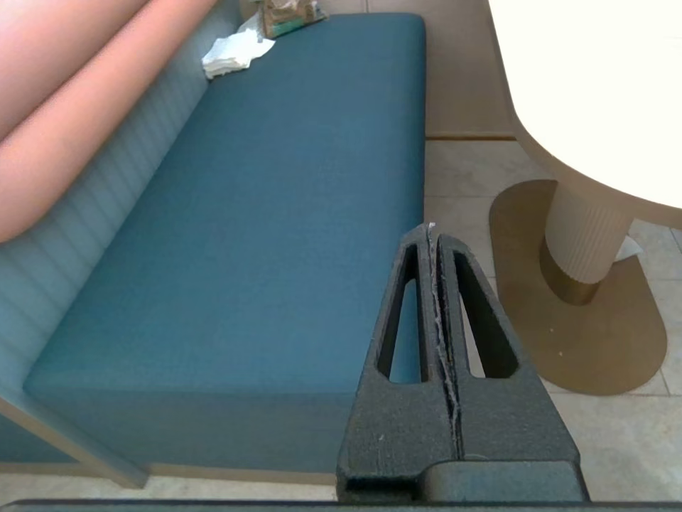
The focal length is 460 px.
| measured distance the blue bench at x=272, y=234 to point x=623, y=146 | 49 centimeters |
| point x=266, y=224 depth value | 73 centimeters |
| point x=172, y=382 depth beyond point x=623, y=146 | 19 centimeters |
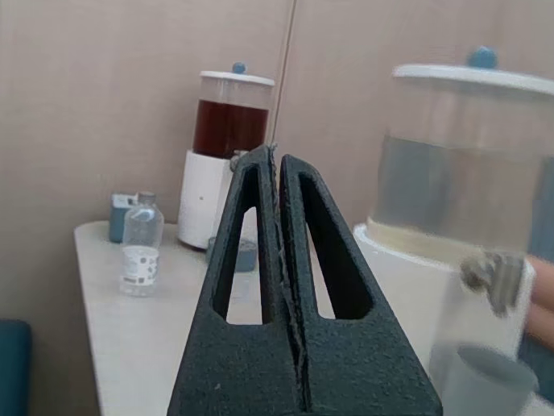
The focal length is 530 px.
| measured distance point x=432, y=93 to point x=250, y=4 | 103 centimeters |
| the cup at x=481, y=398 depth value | 52 centimeters |
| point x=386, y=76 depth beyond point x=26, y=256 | 33 centimeters |
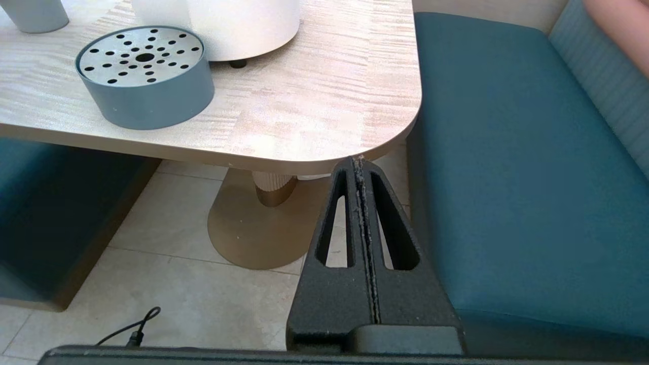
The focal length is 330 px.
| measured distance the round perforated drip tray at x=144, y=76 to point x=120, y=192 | 90 centimeters |
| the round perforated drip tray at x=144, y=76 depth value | 31 centimeters |
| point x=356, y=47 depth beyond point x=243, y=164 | 14 centimeters |
